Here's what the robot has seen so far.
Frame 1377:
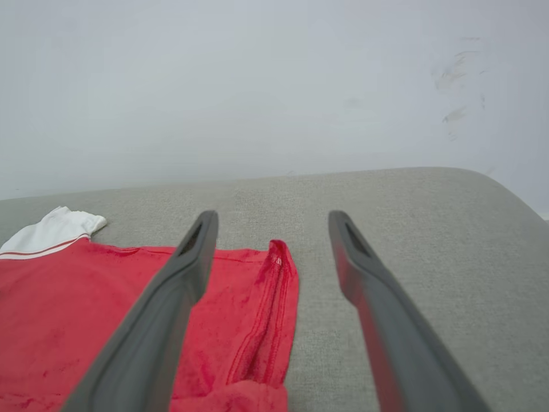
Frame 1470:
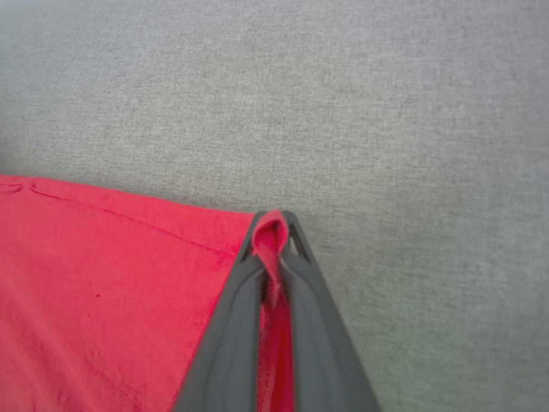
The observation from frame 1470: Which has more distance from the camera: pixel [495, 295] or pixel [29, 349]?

Pixel [29, 349].

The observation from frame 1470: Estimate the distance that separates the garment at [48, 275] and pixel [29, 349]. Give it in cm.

4.2 centimetres.

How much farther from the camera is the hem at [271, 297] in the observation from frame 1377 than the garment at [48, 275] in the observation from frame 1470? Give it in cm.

10.3 centimetres.

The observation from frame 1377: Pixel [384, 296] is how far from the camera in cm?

7.3 centimetres.

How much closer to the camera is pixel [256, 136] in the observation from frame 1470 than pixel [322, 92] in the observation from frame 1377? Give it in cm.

39.5 centimetres.

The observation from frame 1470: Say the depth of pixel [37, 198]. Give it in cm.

17.9 centimetres.

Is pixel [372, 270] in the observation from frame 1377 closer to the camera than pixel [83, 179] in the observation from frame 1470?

Yes.

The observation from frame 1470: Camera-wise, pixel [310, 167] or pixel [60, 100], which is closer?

Pixel [310, 167].

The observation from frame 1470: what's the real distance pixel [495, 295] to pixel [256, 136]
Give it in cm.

14.5 centimetres.

